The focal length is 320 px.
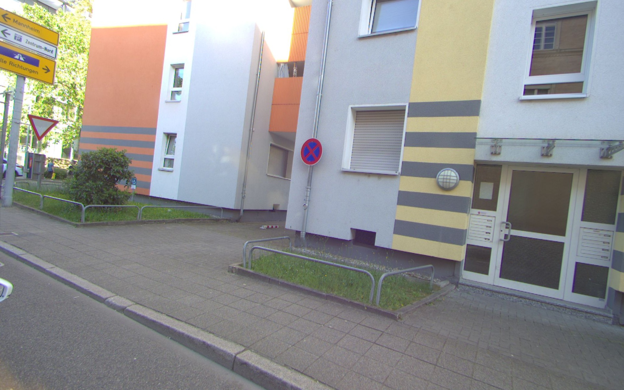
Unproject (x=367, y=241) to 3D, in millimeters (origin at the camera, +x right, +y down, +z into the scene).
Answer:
(1158, 782, 6914)

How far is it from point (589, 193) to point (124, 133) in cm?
1638

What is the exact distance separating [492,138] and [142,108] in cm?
1393

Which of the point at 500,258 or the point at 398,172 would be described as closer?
the point at 500,258

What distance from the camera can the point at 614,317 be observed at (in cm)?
474

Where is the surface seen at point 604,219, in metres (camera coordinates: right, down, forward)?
(4.62, 0.24, 5.08)

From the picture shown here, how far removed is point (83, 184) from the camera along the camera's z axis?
9.36 m

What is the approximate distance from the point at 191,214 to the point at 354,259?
6.74 m

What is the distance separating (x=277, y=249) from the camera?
7.74m

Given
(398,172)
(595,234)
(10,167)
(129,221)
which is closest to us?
(595,234)

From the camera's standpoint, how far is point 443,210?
5847mm

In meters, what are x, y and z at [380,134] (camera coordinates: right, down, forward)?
(1.44, -1.43, 6.88)

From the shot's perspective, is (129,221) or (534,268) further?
(129,221)

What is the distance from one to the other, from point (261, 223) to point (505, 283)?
9422mm

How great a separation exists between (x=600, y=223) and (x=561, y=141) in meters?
1.42

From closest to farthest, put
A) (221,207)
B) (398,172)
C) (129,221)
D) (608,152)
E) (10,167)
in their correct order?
(608,152), (398,172), (129,221), (221,207), (10,167)

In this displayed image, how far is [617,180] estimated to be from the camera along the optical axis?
513 cm

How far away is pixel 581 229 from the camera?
5231 millimetres

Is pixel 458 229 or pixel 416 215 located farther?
pixel 416 215

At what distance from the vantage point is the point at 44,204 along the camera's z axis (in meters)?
9.48

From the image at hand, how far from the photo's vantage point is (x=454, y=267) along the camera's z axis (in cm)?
589

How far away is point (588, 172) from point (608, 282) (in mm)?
1681

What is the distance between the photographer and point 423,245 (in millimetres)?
6034
